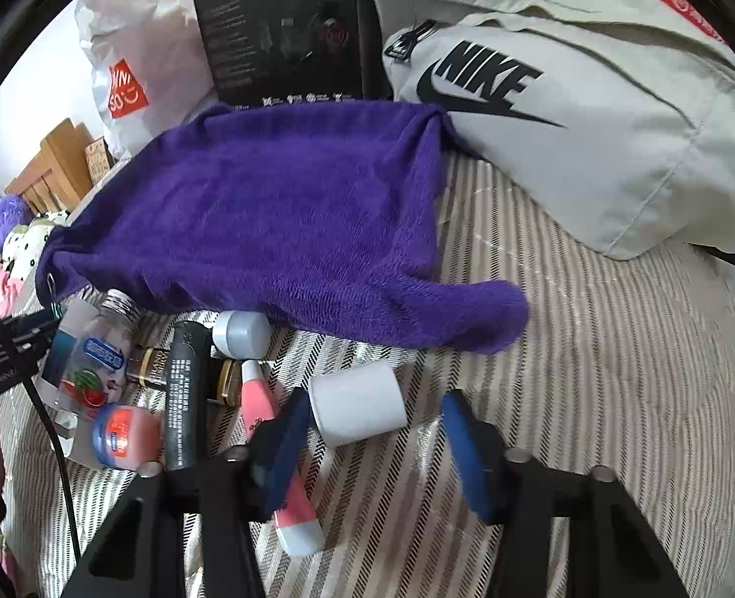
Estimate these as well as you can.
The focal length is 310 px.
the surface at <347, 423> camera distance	101 mm
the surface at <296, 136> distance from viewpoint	260 mm
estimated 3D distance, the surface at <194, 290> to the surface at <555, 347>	182 mm
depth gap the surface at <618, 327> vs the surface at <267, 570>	51 mm
